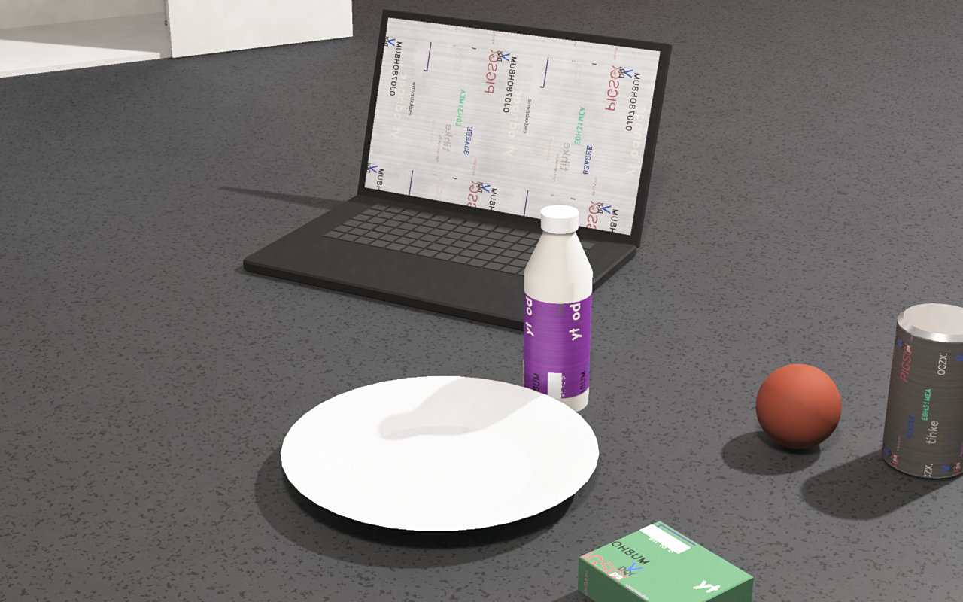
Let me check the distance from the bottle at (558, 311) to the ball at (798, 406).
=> ~0.7 feet.
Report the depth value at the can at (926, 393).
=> ~3.8 feet.
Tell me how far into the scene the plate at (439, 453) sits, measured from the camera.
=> ~4.0 feet.
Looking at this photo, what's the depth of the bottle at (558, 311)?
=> ~4.1 feet.
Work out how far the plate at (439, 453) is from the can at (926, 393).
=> ~1.2 feet.
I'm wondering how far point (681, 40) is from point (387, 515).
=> ~4.9 feet.
